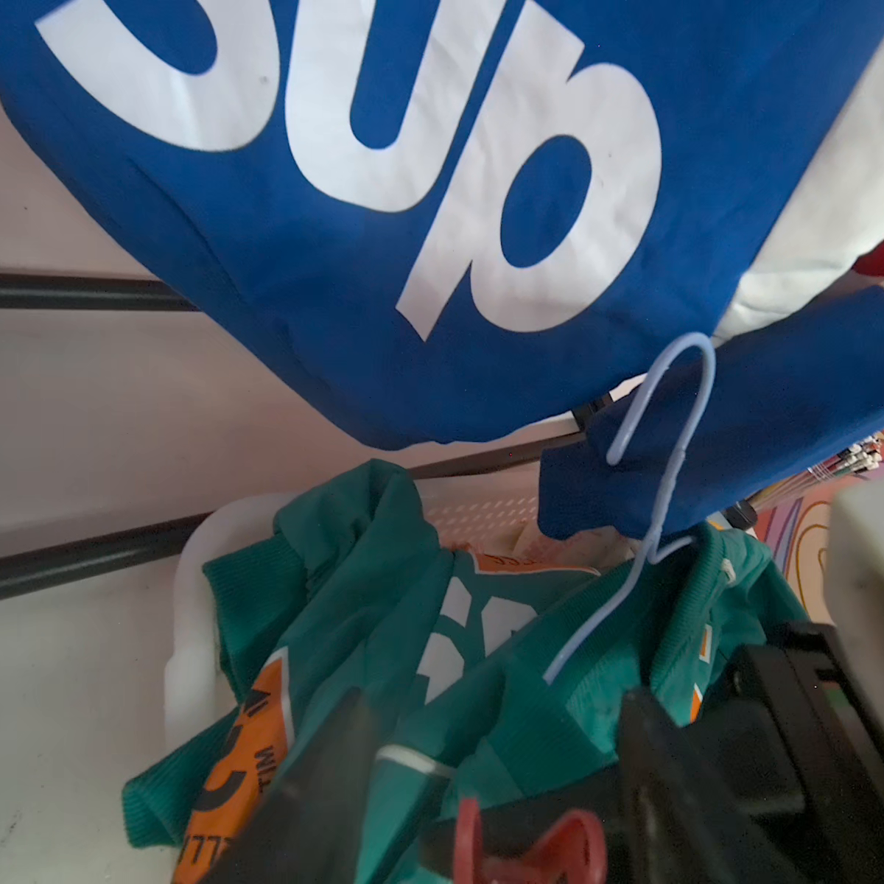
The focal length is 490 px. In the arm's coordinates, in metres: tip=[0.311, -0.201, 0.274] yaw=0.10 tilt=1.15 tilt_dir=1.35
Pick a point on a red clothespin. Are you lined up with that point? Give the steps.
Red clothespin: at (561, 846)
Where the gripper would land if lowered straight down: (287, 749)
Error right in the picture ≈ 0.024 m
Error up in the picture ≈ -0.022 m
Picture right, in the arm's axes = (cos(yaw), sin(yaw)) = (cos(0.10), sin(0.10)) = (0.995, 0.100)
Picture up, in the arm's axes = (-sin(yaw), cos(yaw)) = (-0.100, 0.995)
Move = error right × picture right + error up × picture up = 0.024 × (0.995, 0.100) + (-0.022) × (-0.100, 0.995) = (0.026, -0.019) m
New position = tip + move = (0.311, -0.201) + (0.026, -0.019) = (0.337, -0.220) m
Length of the move = √(0.026² + (-0.019)²) = 0.032 m
Lined up (within 0.02 m)? 0.032 ≥ 0.02, so no
